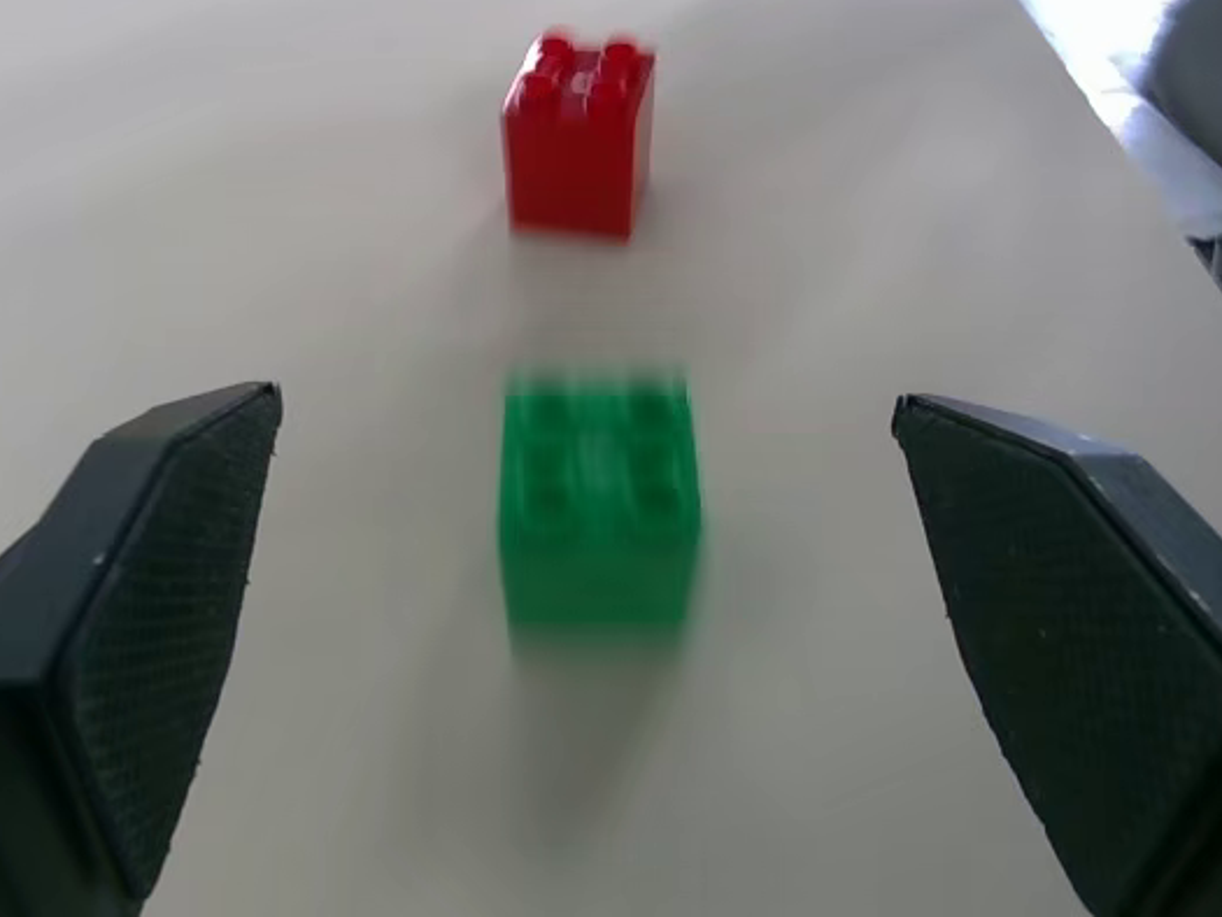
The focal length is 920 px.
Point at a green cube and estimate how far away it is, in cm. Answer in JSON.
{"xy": [599, 496], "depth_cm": 14.8}
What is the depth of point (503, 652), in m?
0.16
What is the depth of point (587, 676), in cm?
15.8
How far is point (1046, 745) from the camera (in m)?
0.07
